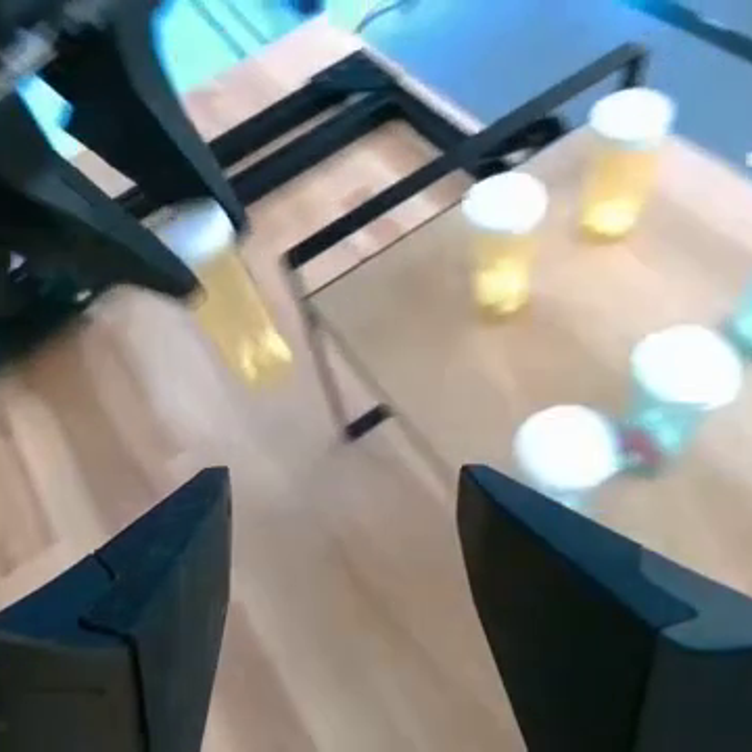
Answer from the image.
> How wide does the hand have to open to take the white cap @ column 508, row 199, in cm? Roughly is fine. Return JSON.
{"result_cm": 3}
